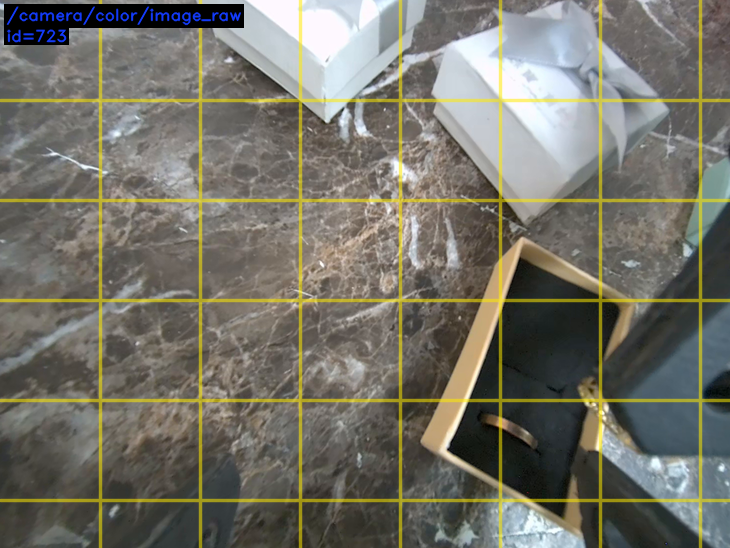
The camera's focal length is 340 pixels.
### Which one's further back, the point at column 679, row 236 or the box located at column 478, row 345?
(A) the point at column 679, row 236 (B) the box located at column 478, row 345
(A) the point at column 679, row 236

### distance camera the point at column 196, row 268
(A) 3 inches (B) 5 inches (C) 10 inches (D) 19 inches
(B) 5 inches

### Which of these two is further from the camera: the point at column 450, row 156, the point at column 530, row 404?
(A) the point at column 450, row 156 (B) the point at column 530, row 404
(A) the point at column 450, row 156

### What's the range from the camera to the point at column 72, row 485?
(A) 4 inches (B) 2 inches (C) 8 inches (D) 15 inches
(A) 4 inches

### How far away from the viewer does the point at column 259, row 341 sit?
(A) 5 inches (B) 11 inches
(A) 5 inches

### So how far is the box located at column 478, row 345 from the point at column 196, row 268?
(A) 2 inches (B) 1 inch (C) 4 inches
(C) 4 inches

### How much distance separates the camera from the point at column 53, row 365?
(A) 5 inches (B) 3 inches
(A) 5 inches

